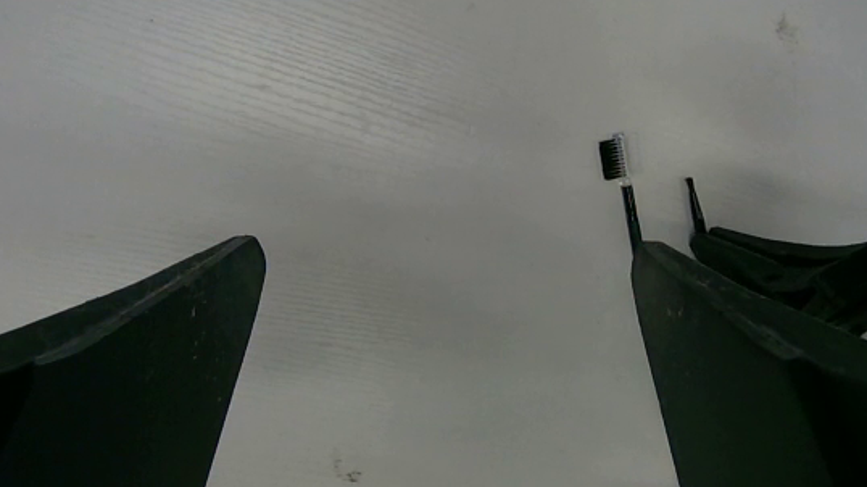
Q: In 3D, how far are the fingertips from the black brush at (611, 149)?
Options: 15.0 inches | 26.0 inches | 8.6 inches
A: 8.6 inches
